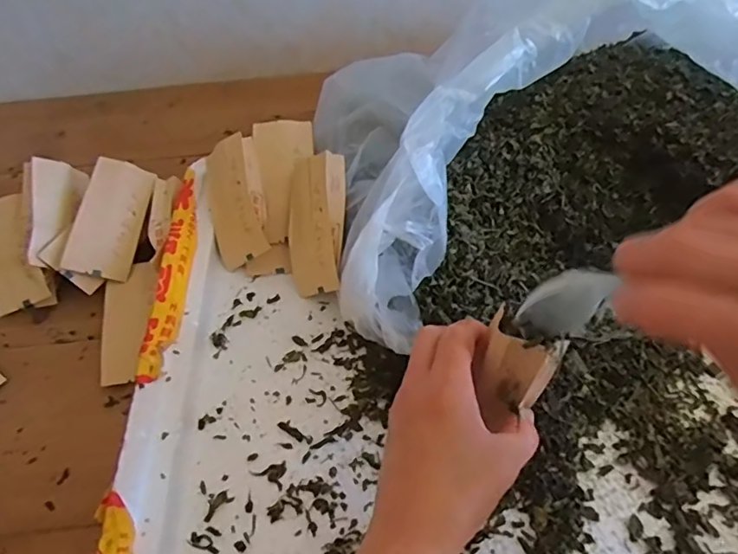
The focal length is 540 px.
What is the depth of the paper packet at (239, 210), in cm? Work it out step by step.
Edges: (225, 138), (246, 262)
Physical size ~ 10.8 cm
Size in the image = sqrt((246 - 225)**2 + (262 - 138)**2) = 126 px
Depth = focal length * physical size / size in the image = 540 * 10.8 / 126 = 46.3 cm
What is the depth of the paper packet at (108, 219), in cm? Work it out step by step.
Edges: (125, 161), (93, 275)
Physical size ~ 10.5 cm
Size in the image = sqrt((125 - 93)**2 + (275 - 161)**2) = 118 px
Depth = focal length * physical size / size in the image = 540 * 10.5 / 118 = 48.1 cm
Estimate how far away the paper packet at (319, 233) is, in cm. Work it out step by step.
Edges: (321, 152), (311, 296)
Physical size ~ 11.7 cm
Size in the image = sqrt((321 - 311)**2 + (296 - 152)**2) = 144 px
Depth = focal length * physical size / size in the image = 540 * 11.7 / 144 = 43.9 cm
